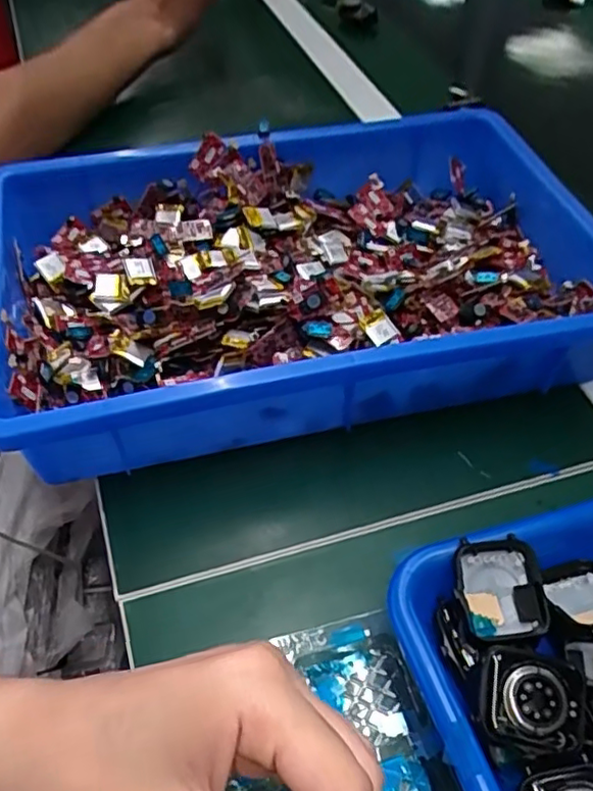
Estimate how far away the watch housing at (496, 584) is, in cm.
27.1
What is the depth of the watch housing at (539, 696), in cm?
24.2
